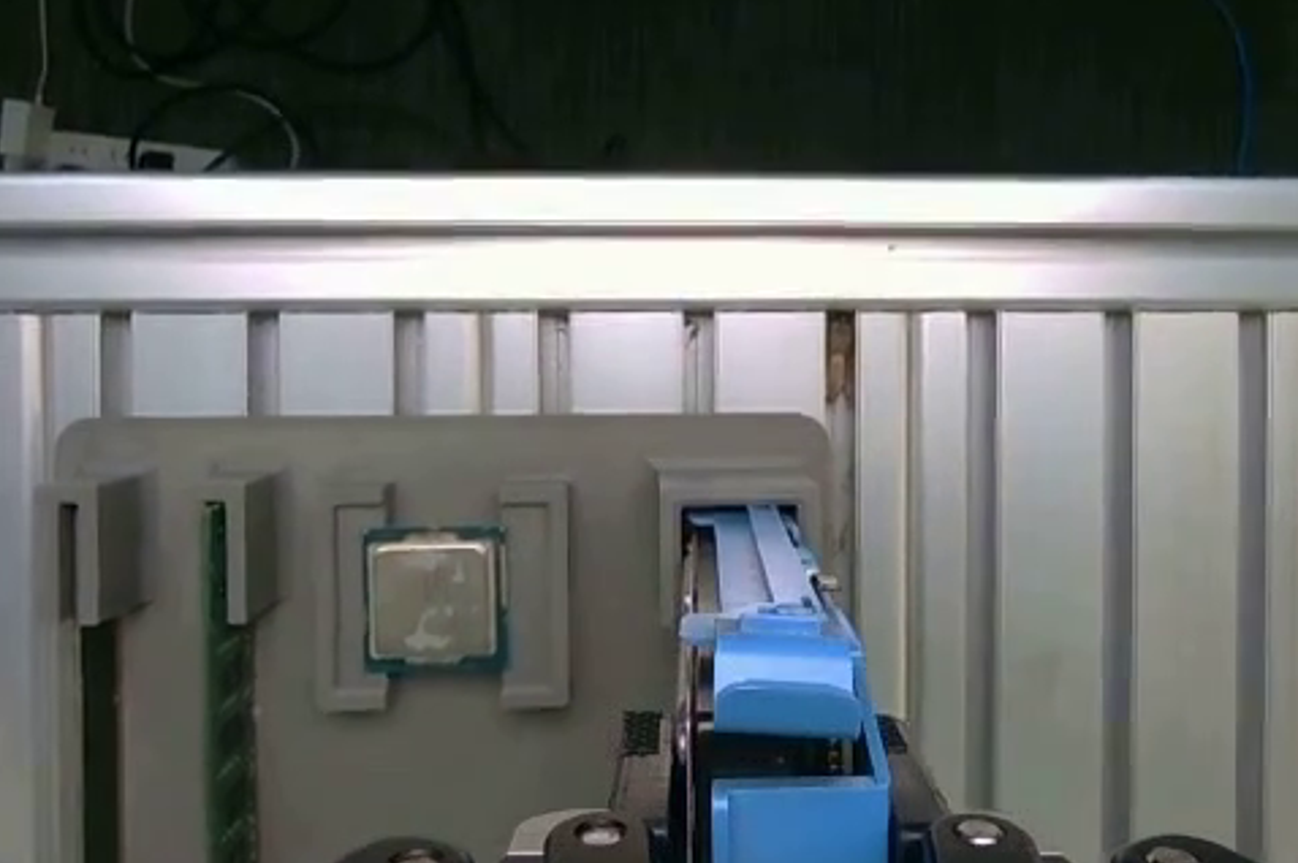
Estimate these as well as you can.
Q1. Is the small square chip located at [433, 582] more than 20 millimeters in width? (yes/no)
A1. Yes

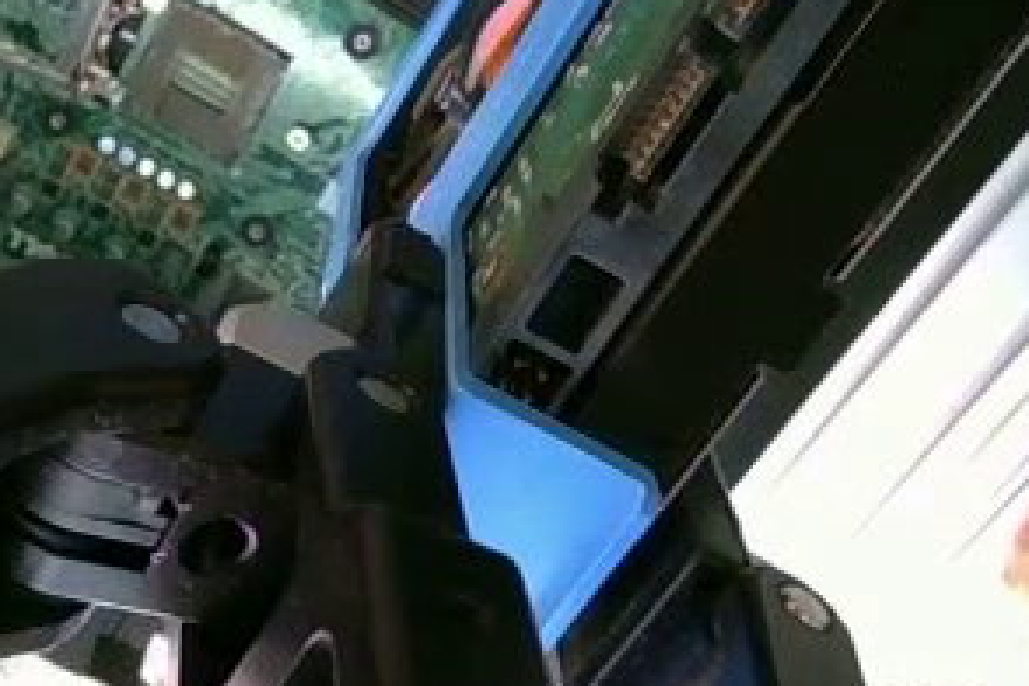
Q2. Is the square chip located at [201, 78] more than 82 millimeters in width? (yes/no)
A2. No

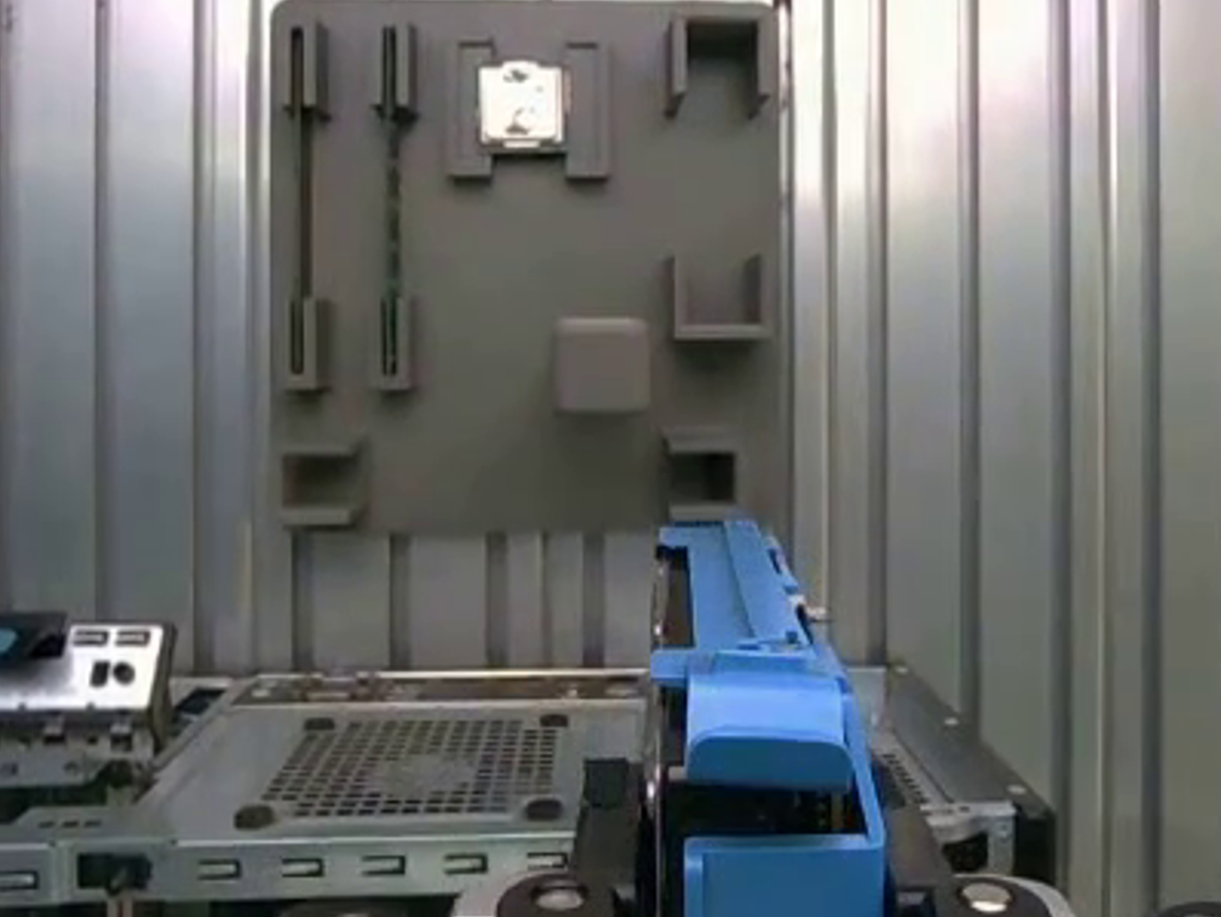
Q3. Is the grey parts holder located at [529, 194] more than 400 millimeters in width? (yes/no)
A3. No

